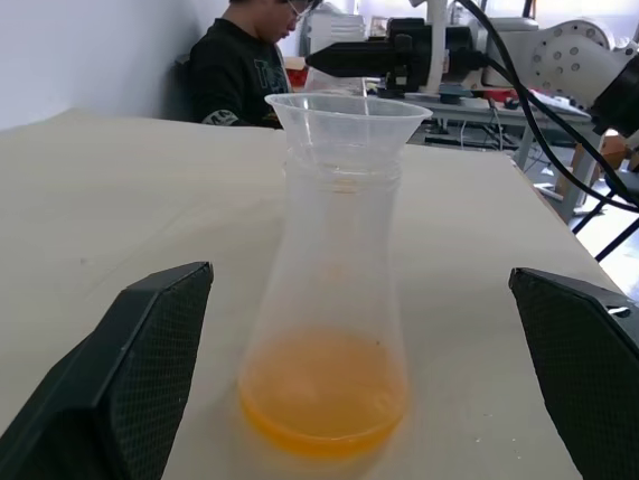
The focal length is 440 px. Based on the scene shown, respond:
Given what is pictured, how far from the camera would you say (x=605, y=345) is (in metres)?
0.067

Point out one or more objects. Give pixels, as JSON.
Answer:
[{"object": "small see-through funnel", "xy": [347, 107]}, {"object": "orange liquid", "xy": [323, 393]}]

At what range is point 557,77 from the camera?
0.348 metres

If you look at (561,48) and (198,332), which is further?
(561,48)

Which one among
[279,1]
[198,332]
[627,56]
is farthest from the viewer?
[279,1]

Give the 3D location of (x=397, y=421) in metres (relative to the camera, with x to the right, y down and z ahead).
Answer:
(0.038, 0.088, 0.210)

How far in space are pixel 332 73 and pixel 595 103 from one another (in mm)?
210

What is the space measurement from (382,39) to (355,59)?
2.9cm

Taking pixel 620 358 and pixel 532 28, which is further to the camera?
pixel 532 28

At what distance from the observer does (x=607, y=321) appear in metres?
0.068

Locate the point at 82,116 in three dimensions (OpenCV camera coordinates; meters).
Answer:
(-0.431, -0.224, 0.816)

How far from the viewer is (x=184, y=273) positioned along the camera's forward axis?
88 mm

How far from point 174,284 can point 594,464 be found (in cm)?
7.7

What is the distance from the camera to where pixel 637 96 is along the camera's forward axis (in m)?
0.328

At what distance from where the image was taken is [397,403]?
0.707 feet

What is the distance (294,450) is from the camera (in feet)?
0.629

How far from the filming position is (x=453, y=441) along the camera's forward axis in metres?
0.202

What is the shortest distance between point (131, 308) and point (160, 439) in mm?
22
